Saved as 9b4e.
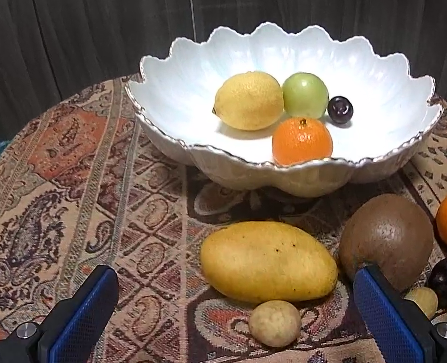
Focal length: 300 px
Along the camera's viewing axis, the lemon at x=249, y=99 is 24.3 centimetres out.
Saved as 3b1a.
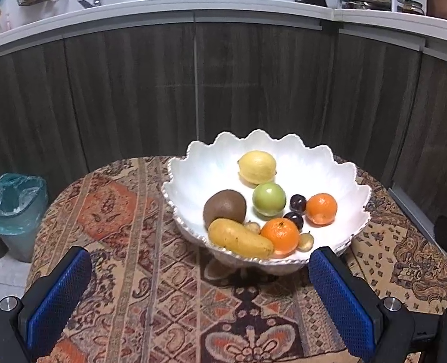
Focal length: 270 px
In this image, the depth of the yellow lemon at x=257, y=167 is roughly 40.3 centimetres.
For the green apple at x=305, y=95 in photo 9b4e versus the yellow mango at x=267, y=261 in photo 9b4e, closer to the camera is the yellow mango.
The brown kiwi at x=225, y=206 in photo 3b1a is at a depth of 31.6 centimetres.
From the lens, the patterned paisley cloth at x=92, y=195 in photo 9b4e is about 23.7 centimetres away.
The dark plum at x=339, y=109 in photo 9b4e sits 26.6 centimetres from the camera.
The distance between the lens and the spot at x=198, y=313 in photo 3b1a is 24.9 centimetres.
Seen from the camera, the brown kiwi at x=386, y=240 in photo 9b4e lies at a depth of 13.5 centimetres.
